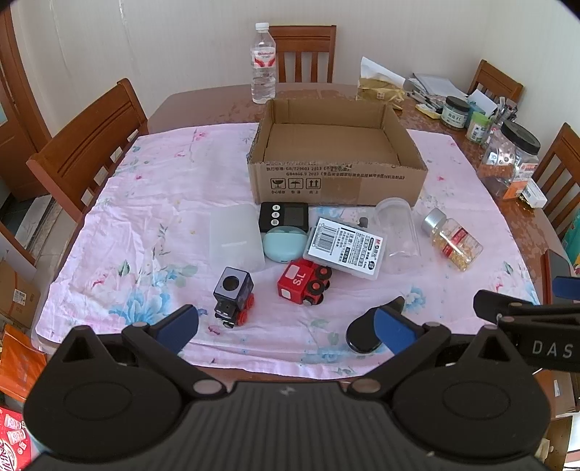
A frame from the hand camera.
**Left or right: which way does the red toy train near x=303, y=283 travel to reach the pink floral cloth near x=137, y=262 in this shot?**
left

**Compared with 2.9 centimeters, is the red toy train wider? (Y/N)**
Y

